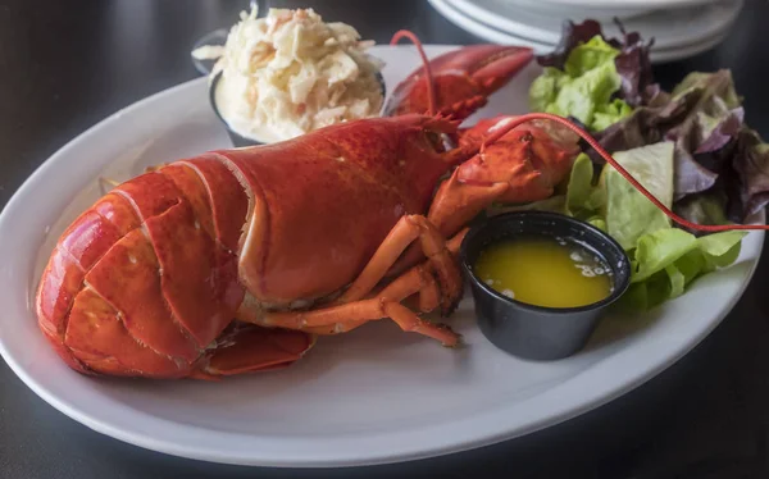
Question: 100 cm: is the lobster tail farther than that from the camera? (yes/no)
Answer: No

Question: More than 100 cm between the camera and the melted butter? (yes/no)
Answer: No

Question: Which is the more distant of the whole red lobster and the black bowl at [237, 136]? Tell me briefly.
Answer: The more distant is the black bowl.

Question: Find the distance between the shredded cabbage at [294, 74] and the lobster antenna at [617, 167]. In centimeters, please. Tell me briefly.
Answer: I'd say 15.8 cm.

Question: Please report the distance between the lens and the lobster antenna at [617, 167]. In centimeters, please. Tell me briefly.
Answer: It's about 41.8 cm away.

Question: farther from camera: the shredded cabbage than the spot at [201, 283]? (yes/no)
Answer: Yes

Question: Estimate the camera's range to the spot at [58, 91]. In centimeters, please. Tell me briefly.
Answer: Looks like 59.4 cm.

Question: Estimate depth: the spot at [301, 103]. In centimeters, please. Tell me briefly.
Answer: Estimated at 49.5 cm.

